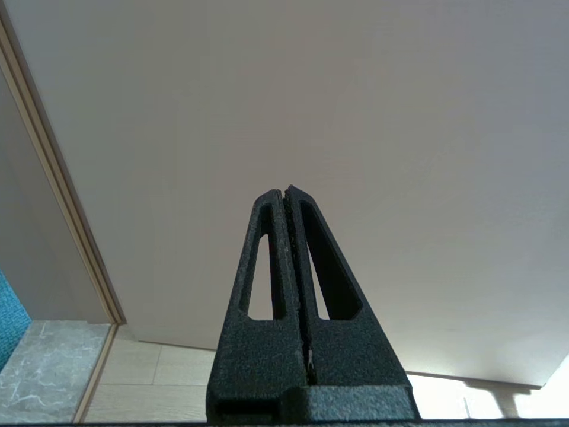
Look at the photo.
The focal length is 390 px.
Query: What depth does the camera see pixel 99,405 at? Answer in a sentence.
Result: Pixel 99,405 lies at roughly 32.9 inches from the camera.
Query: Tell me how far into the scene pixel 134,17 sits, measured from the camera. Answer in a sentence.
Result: In camera coordinates, pixel 134,17 has a depth of 20.0 inches.
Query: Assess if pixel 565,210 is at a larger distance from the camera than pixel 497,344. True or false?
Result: false
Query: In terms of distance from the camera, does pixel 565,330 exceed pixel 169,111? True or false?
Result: true
